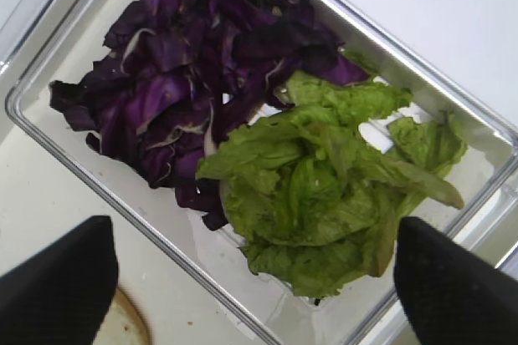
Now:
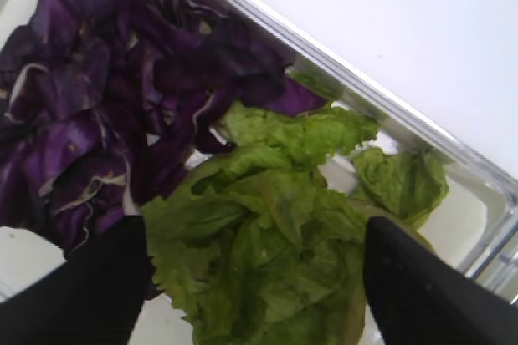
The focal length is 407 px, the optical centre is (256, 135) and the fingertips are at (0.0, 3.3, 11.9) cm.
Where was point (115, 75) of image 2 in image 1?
[205, 42]
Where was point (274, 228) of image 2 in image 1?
[327, 161]
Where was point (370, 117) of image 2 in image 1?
[406, 88]
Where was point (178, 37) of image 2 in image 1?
[257, 16]
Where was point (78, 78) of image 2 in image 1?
[180, 40]
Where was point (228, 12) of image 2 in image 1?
out of view
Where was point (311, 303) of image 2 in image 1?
[351, 232]
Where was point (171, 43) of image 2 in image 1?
[251, 21]
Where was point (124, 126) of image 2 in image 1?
[210, 82]
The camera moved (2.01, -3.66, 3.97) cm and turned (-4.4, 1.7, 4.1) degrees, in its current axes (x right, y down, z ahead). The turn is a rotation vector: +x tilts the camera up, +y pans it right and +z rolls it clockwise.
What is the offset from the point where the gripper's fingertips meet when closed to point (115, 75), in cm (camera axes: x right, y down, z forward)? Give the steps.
Match in image 1: (205, 42)
Lens distortion: small
Corrected for the turn = (205, 42) rotated by (4.4, -1.7, -4.1) degrees = (184, 12)
Parallax in x = 184 - 115 = 69 px
Pixels from centre = 184 - 256 = -72 px
Depth = (focal length · move right - pixels from centre · move ahead) / parallax = (407 · 2.01 - (-72) · 3.97) / 69 = (818.07 - (-285.84)) / 69 = 1103.91 / 69 = 16.0 cm
Right of the camera = (x - centre x) · depth / focal length = (115 - 256) · 16.0 / 407 = -5.5 cm
Down from the camera = (y - centre y) · depth / focal length = (75 - 135) · 16.0 / 407 = -2.4 cm
Offset = (right, down, depth) - fingertips = (-5.5, -2.4, 16.0) - (0.0, 3.3, 11.9) = (-5.5, -5.7, 4.1) cm
Would closing now pinch that exact spot? no
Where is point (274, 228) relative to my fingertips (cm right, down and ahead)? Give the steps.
Match in image 1: (327, 161)
Lens distortion: small
Corrected for the turn = (327, 161) rotated by (4.4, -1.7, -4.1) degrees = (315, 125)
Parallax in y = 125 - 228 = -103 px
Pixels from centre = 125 - 135 = -10 px
Depth = (focal length · move down - pixels from centre · move ahead) / parallax = (407 · (-3.66) - (-10) · 3.97) / (-103) = (-1489.62 - (-39.7)) / (-103) = -1449.92 / (-103) = 14.1 cm
Right of the camera = (x - centre x) · depth / focal length = (274 - 256) · 14.1 / 407 = 0.6 cm
Down from the camera = (y - centre y) · depth / focal length = (228 - 135) · 14.1 / 407 = 3.2 cm
Offset = (right, down, depth) - fingertips = (0.6, 3.2, 14.1) - (0.0, 3.3, 11.9) = (0.6, -0.1, 2.2) cm
Would closing now pinch that exact spot? no
